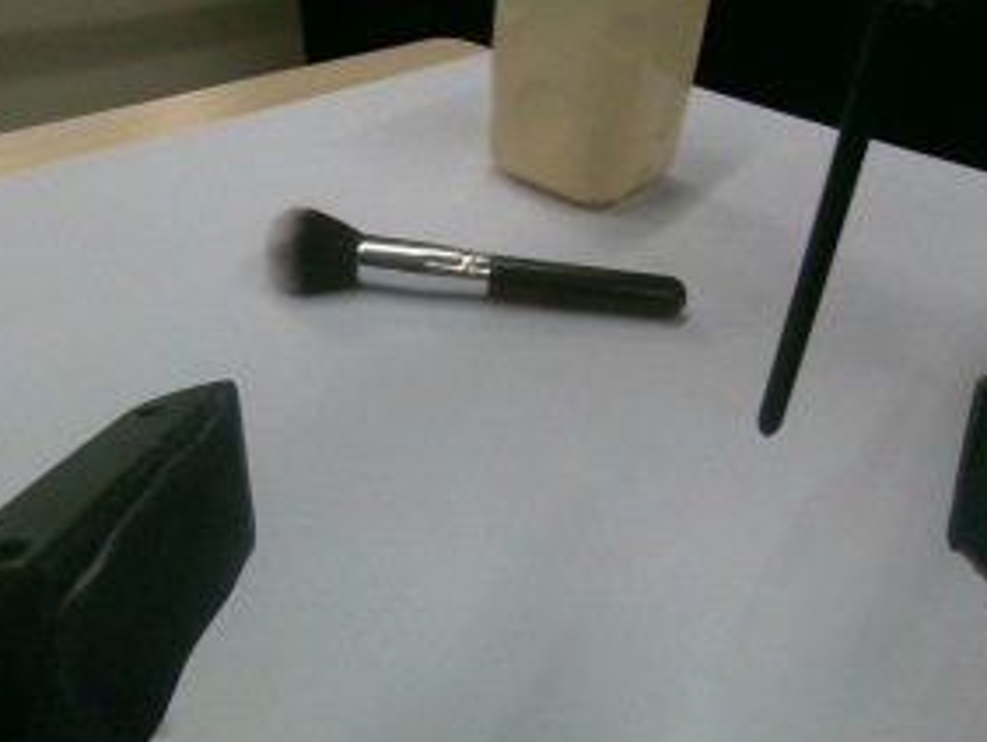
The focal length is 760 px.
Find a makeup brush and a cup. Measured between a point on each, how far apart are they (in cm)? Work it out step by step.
Makeup brush: pixel (327, 260), depth ~ 28.9 cm
Cup: pixel (600, 1), depth ~ 31.6 cm
Difference across the image ~ 15.5 cm
Depth difference = 31.6 - 28.9 = 2.7 cm
Straight-line distance = sqrt(difference across the image**2 + depth difference**2) = sqrt(15.5**2 + 2.7**2) = 15.7 cm
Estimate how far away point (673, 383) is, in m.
0.27
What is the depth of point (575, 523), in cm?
21.8
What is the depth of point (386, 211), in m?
0.36
